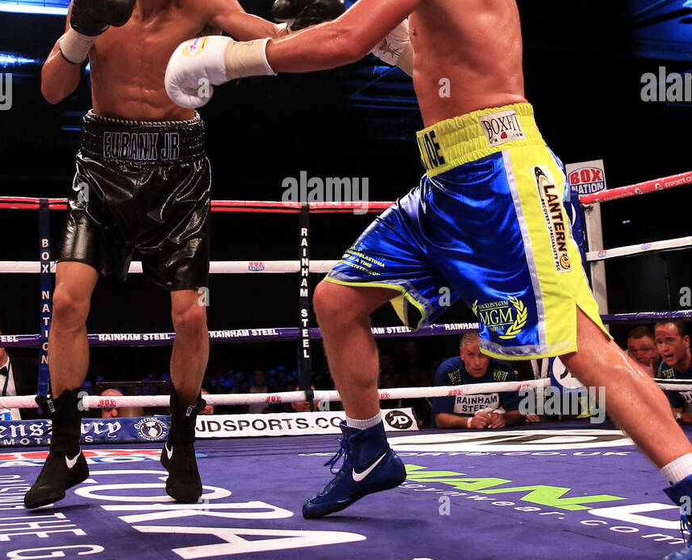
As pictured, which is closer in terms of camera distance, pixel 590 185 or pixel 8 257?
pixel 590 185

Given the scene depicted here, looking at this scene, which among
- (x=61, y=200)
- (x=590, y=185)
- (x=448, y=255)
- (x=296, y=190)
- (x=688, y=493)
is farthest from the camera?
(x=296, y=190)

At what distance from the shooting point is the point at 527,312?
1503 millimetres

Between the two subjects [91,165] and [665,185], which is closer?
[91,165]

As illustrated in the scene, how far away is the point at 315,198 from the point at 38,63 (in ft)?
14.7

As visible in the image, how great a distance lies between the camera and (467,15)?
1.59 metres

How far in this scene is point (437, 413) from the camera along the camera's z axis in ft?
13.9

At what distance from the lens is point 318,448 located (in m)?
3.28

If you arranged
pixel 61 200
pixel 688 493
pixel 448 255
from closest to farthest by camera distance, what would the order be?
pixel 688 493 < pixel 448 255 < pixel 61 200

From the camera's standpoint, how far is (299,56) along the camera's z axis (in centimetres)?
146

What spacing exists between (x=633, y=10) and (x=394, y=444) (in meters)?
5.51

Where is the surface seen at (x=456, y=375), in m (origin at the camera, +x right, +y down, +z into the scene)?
(0.53, 0.46, 4.44)

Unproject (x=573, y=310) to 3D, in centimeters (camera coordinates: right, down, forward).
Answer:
(37, 5, 148)

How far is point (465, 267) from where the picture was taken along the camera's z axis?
1.62 metres

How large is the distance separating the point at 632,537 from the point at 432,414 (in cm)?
299

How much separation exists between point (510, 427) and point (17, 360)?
2266 millimetres

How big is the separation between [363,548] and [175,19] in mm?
1400

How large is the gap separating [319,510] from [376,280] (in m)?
0.46

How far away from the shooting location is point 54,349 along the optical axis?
6.85ft

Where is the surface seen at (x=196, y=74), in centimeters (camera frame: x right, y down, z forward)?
(-25, -34, 149)

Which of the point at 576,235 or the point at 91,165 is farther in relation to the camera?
the point at 91,165

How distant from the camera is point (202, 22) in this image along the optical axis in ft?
7.41

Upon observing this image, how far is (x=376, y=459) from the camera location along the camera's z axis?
1.88 m
